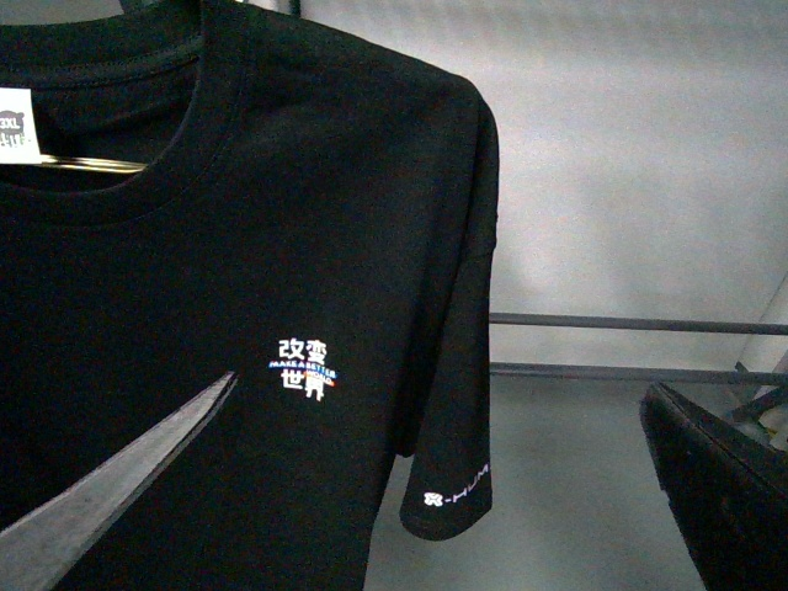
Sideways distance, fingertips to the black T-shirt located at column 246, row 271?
left by 9.7 cm

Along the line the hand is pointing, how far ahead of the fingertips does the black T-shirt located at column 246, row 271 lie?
18.4 cm

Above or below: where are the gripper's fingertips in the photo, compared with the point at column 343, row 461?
above

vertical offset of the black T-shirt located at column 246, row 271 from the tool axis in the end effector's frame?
down by 6.3 cm

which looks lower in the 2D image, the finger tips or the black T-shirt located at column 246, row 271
the finger tips

